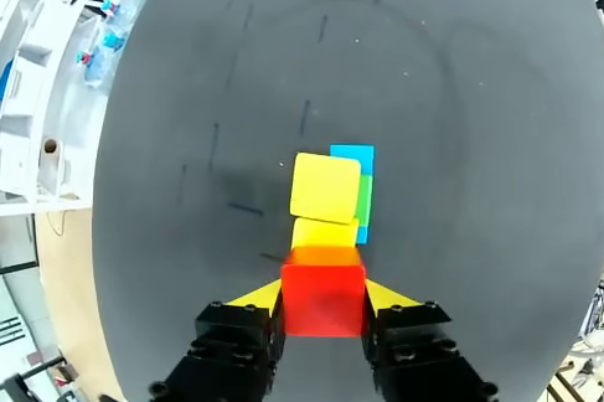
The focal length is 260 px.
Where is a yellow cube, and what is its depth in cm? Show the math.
Location: (325, 187)
Endpoints: (293, 183), (358, 193)
Apparent size = √((358 - 293)² + (193 - 183)²) = 66 px
Real size ≈ 3.2 cm
Depth = focal length × real size / apparent size = 260 × 3.2 / 66 = 12.6 cm
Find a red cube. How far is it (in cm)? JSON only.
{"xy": [323, 277], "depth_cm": 9.5}
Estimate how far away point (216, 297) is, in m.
0.233
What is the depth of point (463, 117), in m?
0.194
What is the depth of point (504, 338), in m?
0.184
